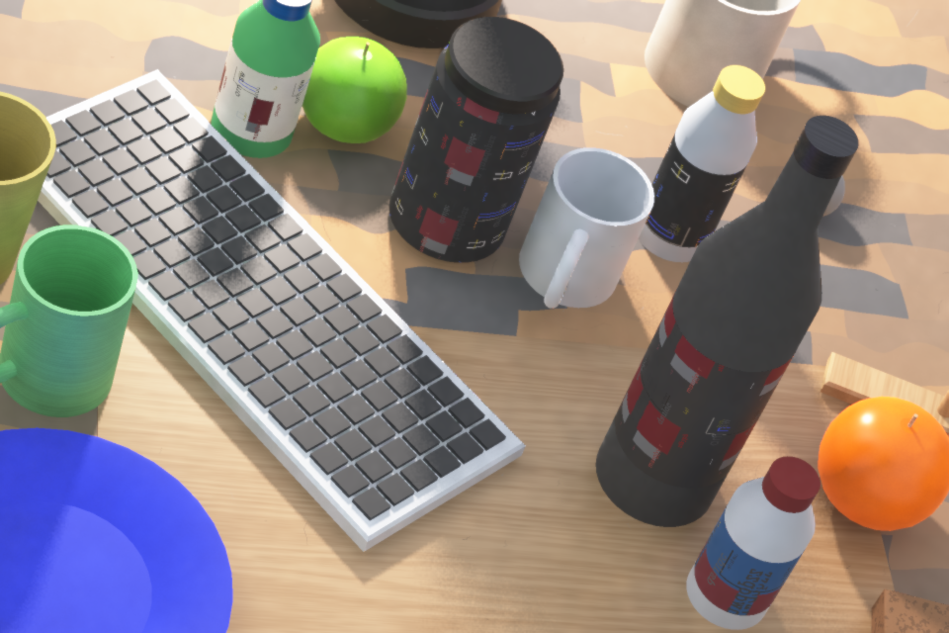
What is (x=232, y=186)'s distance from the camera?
158.5cm

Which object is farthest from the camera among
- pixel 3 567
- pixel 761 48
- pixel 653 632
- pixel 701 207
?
pixel 761 48

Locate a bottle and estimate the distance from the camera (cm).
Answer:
(725, 342), 139.5 cm

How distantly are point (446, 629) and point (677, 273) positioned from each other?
0.345 metres

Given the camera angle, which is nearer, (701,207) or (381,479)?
(381,479)

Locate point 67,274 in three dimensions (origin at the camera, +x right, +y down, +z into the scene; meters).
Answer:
(-0.234, -0.024, 1.456)

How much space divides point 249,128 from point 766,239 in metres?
0.397

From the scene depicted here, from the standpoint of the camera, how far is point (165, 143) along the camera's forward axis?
1593 millimetres

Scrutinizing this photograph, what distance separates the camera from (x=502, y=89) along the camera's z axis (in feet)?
4.938

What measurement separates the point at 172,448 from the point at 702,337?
313 mm

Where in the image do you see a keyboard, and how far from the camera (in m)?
(272, 313), 1.525 m

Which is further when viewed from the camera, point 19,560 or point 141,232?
point 141,232

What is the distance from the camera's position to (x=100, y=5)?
5.524 feet

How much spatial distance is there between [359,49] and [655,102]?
24.6 cm

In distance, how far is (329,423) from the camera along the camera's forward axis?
1.481 meters

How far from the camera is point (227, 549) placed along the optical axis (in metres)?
1.425

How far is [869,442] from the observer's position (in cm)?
151.2

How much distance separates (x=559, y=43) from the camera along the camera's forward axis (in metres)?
1.779

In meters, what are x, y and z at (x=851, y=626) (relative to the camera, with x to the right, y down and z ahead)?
(0.225, 0.185, 1.506)
